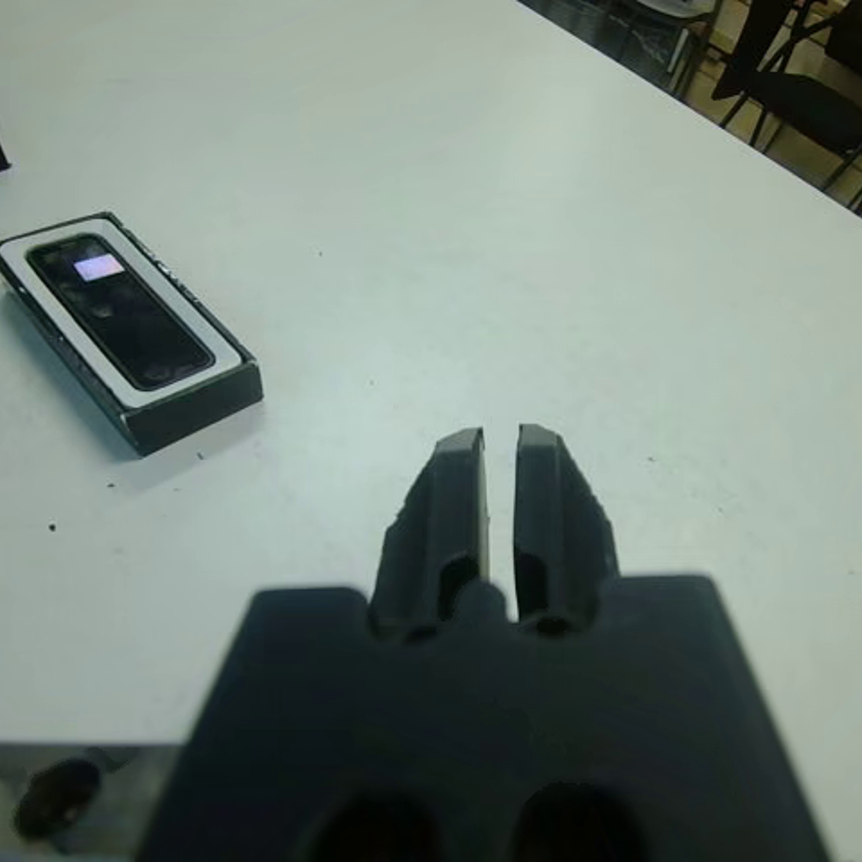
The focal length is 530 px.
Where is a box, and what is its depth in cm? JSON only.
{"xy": [153, 413], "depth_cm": 18.2}
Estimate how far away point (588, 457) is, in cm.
24.3
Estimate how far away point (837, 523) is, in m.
0.258
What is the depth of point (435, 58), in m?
0.449
